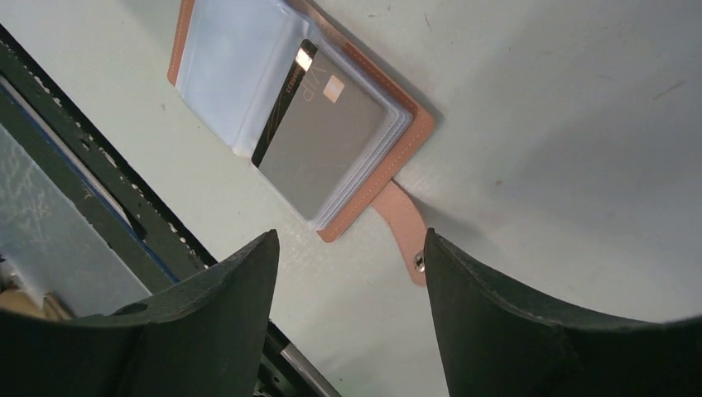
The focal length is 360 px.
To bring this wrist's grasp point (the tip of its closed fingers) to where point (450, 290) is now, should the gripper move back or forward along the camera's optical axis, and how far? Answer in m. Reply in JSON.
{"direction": "back", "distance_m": 0.041}

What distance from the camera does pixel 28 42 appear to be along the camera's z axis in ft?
1.036

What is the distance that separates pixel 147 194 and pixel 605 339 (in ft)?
1.152

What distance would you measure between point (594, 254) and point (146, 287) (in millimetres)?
415

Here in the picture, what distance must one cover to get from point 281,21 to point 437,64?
0.079m

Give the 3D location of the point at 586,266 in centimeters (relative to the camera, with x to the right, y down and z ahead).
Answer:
(10.4, 3.1, 15.9)

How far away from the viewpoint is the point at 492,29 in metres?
0.140

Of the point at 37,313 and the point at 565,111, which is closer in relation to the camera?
the point at 565,111

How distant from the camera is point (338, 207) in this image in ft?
0.660

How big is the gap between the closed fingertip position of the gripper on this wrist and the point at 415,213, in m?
0.048

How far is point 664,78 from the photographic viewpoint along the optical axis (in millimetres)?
122

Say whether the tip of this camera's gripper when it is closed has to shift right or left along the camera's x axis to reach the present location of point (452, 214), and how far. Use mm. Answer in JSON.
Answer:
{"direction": "right", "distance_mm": 51}

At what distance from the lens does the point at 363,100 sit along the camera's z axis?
0.165 meters

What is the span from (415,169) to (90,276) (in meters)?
0.482

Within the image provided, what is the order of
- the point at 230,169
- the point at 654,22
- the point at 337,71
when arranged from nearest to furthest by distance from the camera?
the point at 654,22 < the point at 337,71 < the point at 230,169

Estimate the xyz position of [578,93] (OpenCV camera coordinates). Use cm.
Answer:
(8.6, -4.0, 13.5)

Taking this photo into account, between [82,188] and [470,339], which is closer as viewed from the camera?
[470,339]

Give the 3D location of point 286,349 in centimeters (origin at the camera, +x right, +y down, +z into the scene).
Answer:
(-5.9, 13.0, 30.6)

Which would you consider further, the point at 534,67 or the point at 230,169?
the point at 230,169

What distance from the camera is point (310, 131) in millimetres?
186

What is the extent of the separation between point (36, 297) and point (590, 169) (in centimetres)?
86.0

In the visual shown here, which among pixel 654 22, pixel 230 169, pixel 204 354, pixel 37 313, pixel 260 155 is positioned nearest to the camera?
pixel 204 354

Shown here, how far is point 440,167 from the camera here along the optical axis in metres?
0.174

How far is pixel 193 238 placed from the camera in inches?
12.25

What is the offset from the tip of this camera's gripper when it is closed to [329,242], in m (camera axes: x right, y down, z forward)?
(-0.014, 0.012, 0.082)

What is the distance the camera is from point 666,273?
0.474ft

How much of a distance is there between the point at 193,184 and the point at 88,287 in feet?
1.116
